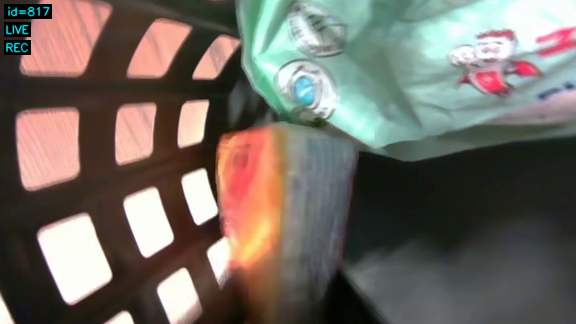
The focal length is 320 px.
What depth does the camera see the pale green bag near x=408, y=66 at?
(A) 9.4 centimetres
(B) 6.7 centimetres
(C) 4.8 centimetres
B
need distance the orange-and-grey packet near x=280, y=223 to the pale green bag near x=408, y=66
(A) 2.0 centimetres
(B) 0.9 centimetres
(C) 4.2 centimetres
C
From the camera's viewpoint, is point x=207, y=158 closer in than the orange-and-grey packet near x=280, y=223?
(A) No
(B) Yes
A
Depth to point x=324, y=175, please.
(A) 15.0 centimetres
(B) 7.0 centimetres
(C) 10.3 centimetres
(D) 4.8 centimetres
B
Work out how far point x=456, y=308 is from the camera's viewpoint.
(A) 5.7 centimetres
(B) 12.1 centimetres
B
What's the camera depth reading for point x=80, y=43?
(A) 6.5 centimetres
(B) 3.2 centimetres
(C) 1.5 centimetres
A
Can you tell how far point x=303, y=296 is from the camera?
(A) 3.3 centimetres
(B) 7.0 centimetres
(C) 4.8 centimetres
B
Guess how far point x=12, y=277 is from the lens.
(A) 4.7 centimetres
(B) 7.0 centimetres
B
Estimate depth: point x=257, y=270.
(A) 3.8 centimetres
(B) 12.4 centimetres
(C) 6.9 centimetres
C
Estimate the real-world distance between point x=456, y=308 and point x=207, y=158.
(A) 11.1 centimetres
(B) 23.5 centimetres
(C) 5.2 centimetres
A
